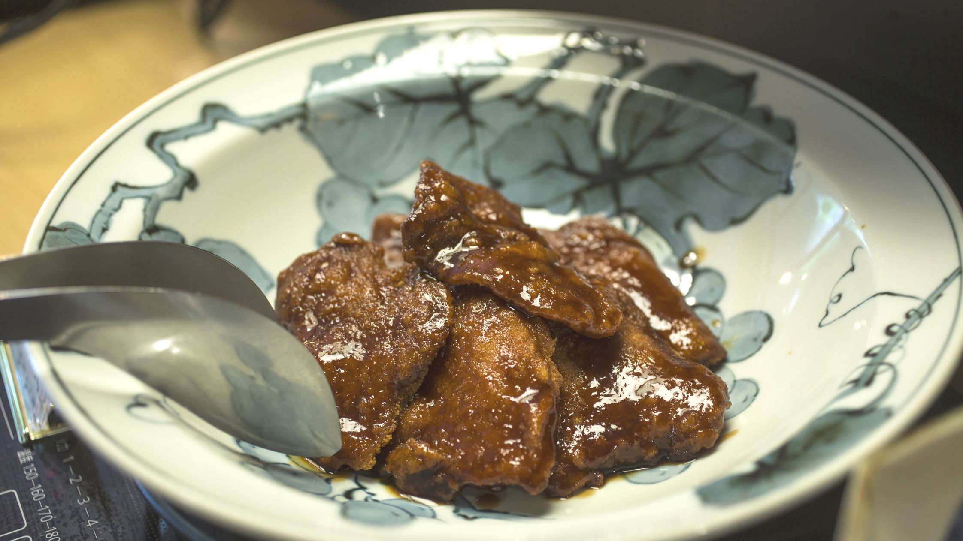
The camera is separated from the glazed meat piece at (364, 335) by 24.4 cm.
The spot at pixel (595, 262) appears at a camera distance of 28.4 cm.
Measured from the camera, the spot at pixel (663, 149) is 32.0 cm away.
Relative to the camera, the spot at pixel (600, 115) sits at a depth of 32.8 cm.
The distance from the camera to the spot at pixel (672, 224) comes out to 31.8 cm.
